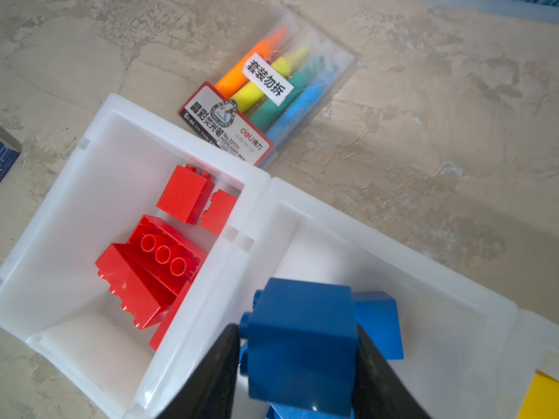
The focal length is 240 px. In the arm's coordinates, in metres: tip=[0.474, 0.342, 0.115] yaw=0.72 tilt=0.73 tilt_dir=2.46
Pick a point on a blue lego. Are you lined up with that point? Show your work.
Blue lego: pixel (301, 340)
Going straight down, the gripper lands at: (290, 341)
Gap right in the image ≈ 0.006 m
Gap up in the image ≈ 0.004 m
Image right, in the arm's axes = (cos(yaw), sin(yaw)) = (cos(0.72), sin(0.72)) = (0.752, 0.659)
Image up, in the arm's axes = (-sin(yaw), cos(yaw)) = (-0.659, 0.752)
Move = gap right × image right + gap up × image up = 0.006 × (0.752, 0.659) + 0.004 × (-0.659, 0.752) = (0.002, 0.007) m
Goal = tip + move = (0.474, 0.342) + (0.002, 0.007) = (0.476, 0.349) m
Distance to move = √(0.002² + 0.007²) = 0.007 m
Lined up (within 0.02 m)? 0.007 < 0.02, so yes
